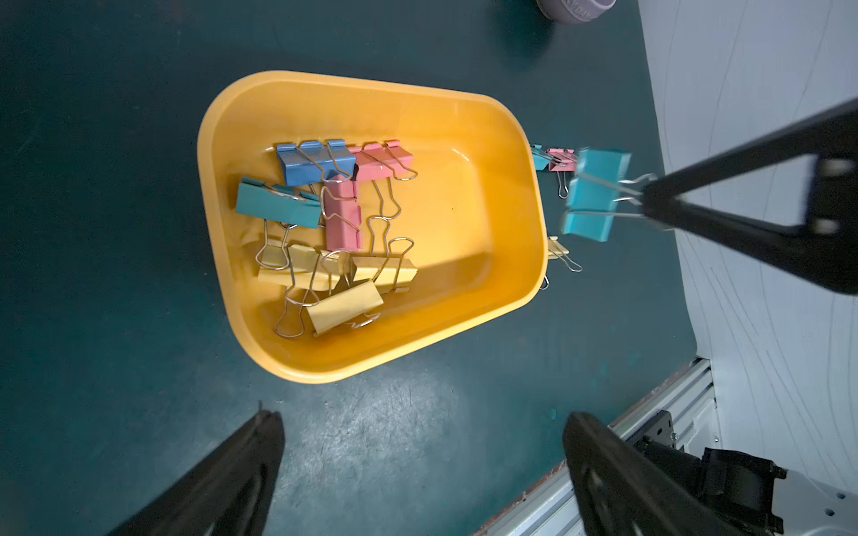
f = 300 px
Counting pixel columns from the left edge, does the teal clip near (269, 202) come before the middle column?
Answer:
yes
With pixel x increasing to the right, is the image centre's x minus the teal clip near (269, 202)'s x-coordinate negative or positive?
Answer:
positive
If the robot must push one through a tight opening, which is the riskier choice, the teal clip near (269, 202) or the yellow tray near (472, 220)?
Answer:
the yellow tray
In a largest-first ranking, would it be wrong to place the teal clip near (269, 202) ahead of the yellow tray near (472, 220)?
Answer:
yes
